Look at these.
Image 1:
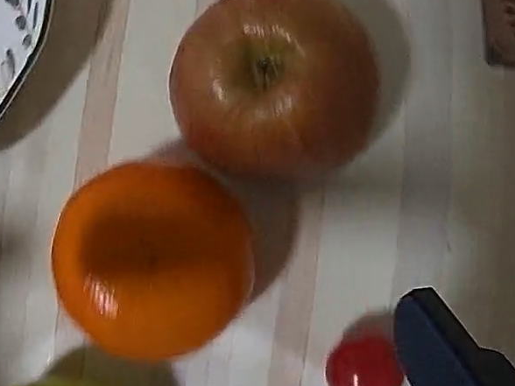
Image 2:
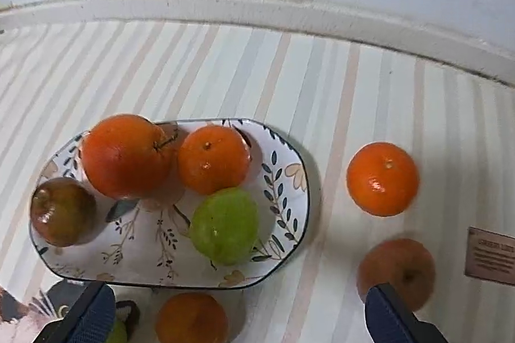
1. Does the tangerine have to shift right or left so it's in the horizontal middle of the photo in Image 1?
right
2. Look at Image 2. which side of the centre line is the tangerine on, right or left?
right
